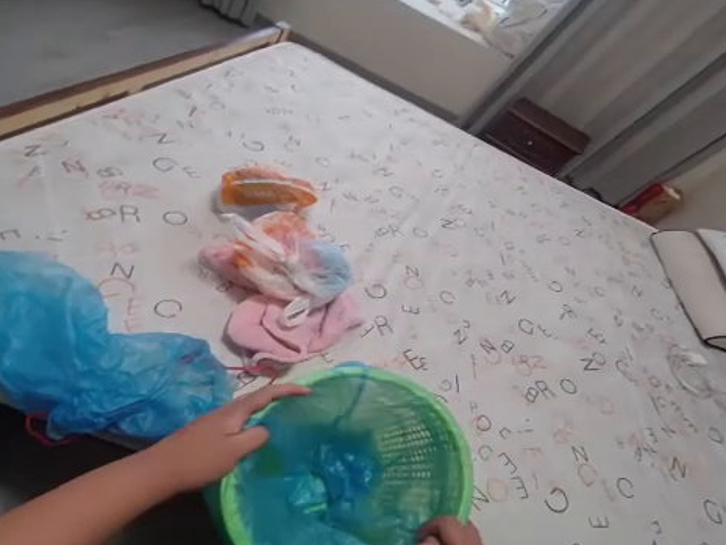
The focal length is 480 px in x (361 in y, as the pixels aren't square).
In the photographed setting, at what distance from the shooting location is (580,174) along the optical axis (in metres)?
2.540

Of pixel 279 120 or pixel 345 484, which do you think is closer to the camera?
pixel 345 484

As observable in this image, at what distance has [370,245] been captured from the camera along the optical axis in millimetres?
1039

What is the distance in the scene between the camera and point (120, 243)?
0.808 metres

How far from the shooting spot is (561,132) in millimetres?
2237

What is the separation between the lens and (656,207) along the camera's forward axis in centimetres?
255.8

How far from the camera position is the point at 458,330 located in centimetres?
98.7

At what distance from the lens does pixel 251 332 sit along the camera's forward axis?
2.436ft

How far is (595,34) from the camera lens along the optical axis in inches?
73.18

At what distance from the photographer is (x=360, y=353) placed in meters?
0.844

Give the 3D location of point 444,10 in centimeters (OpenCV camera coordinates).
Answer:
(40.5, -171.0, 222.8)

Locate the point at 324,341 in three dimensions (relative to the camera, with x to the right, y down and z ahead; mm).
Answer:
(-60, 146, 808)

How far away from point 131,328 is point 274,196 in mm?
361

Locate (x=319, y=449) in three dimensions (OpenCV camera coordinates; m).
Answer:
(-0.054, 0.304, 0.666)

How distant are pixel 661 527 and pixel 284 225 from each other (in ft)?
3.153

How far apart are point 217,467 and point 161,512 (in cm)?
54.9

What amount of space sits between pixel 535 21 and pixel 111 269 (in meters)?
2.177

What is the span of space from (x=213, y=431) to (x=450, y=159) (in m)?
1.277

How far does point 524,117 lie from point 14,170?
1.976 m
